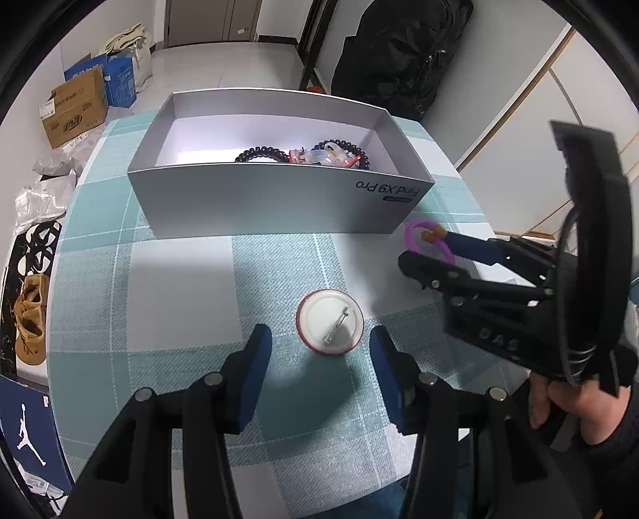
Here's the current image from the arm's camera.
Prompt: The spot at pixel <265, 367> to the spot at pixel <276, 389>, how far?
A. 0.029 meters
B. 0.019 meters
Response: A

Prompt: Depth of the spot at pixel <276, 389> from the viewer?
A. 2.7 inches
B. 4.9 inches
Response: B

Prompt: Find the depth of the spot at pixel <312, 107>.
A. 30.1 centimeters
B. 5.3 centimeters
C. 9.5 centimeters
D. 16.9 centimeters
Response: D

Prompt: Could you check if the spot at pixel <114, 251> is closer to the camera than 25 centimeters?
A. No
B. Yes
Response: B

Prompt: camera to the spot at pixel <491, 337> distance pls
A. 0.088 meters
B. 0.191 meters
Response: A

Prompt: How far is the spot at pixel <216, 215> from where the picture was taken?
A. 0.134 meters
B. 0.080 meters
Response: A

